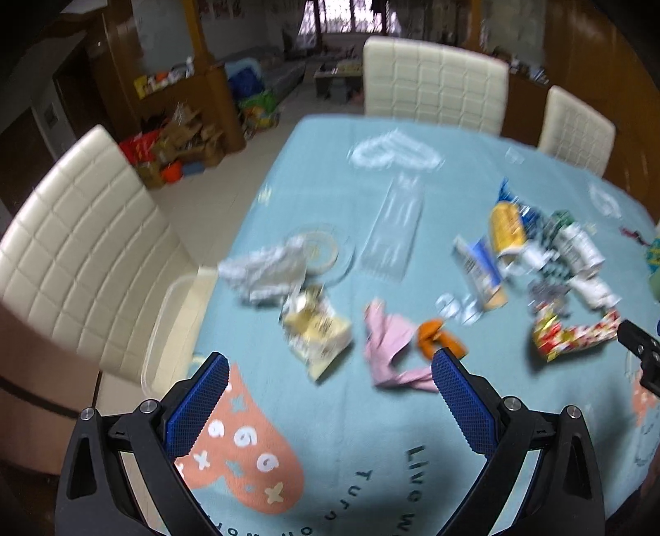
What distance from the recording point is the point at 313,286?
0.24 m

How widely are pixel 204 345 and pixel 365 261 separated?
18.8 cm

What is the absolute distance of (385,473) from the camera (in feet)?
0.48

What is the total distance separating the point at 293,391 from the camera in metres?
0.20

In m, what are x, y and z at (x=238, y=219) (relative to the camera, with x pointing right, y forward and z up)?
(-0.565, 1.490, 0.303)

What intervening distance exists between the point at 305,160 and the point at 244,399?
367 millimetres

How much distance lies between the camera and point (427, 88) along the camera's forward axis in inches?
19.82

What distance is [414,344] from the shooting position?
8.39 inches

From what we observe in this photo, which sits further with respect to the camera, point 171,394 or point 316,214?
point 316,214

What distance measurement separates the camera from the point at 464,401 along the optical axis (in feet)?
0.25

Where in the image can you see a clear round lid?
(325, 252)

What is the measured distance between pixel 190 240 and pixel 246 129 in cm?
147.4

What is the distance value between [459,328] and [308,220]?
0.21 metres

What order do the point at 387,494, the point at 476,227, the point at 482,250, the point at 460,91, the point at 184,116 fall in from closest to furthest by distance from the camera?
the point at 387,494 → the point at 482,250 → the point at 476,227 → the point at 460,91 → the point at 184,116

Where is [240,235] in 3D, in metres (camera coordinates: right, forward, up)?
(-0.115, 0.314, 0.043)

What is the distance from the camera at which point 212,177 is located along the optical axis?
1.85 meters

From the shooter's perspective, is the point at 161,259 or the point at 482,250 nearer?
the point at 482,250

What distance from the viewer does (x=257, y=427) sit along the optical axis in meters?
0.18
